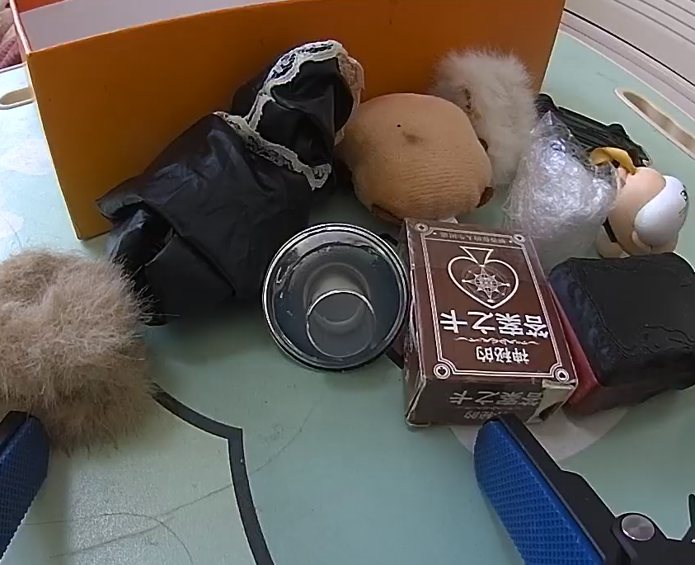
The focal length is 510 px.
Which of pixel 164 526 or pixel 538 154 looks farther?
pixel 538 154

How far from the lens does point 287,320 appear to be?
126 mm

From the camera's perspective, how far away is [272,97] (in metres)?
0.12

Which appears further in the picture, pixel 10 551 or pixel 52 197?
pixel 52 197

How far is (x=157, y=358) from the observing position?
0.412 feet

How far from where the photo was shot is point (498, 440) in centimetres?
10.5

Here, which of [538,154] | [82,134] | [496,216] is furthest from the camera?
[496,216]

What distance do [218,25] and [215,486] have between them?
4.66 inches

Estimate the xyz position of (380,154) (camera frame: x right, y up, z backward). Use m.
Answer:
(0.011, 0.040, -0.156)

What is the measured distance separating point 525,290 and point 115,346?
0.10 metres

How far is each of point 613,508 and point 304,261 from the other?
0.346 ft

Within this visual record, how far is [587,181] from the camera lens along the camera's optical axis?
151 mm

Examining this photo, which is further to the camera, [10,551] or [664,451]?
[664,451]

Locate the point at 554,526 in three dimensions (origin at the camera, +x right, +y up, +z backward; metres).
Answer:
(0.039, -0.043, -0.078)

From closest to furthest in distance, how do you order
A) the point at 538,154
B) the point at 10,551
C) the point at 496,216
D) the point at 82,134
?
the point at 10,551, the point at 82,134, the point at 538,154, the point at 496,216

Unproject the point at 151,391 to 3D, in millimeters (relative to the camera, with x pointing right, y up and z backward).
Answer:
(-48, -27, -116)

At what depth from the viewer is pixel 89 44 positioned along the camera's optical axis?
106mm

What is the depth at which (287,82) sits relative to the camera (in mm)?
123

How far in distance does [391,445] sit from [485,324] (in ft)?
0.12

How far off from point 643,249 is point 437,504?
0.11 m

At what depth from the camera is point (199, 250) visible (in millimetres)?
116

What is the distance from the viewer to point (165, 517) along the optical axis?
9.7 cm

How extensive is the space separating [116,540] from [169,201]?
0.261ft
